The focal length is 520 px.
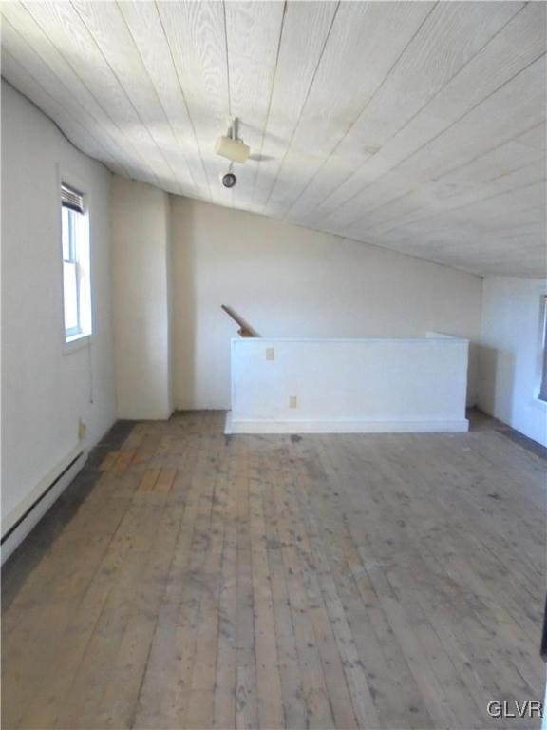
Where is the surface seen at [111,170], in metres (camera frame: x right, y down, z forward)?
(-1.42, -1.71, 4.58)

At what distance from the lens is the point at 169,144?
307cm

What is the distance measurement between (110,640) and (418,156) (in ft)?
7.43

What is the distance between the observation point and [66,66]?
2109mm

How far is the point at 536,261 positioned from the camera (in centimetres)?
371

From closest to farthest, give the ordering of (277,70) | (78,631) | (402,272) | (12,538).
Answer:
(277,70) → (78,631) → (12,538) → (402,272)

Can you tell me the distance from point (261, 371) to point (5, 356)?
99.3 inches

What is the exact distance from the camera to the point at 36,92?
2576mm

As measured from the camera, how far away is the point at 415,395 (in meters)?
4.81

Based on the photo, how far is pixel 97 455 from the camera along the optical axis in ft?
13.3

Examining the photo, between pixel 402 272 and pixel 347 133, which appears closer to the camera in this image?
pixel 347 133

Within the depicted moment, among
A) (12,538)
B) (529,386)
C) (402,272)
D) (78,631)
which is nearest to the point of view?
(78,631)

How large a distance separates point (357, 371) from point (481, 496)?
1.67m

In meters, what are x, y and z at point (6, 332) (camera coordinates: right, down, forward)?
(-1.27, -0.16, 2.47)

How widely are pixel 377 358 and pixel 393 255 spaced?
4.58 ft

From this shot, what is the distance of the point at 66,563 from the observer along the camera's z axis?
250 cm

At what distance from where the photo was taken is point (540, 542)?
9.11ft

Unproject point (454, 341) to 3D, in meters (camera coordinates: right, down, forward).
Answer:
(1.65, -0.21, 4.75)

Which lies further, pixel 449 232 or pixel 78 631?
pixel 449 232

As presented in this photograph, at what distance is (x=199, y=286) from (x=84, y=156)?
180cm

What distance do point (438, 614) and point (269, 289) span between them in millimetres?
3849

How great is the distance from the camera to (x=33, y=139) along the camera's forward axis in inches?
111

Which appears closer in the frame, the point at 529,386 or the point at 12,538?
the point at 12,538
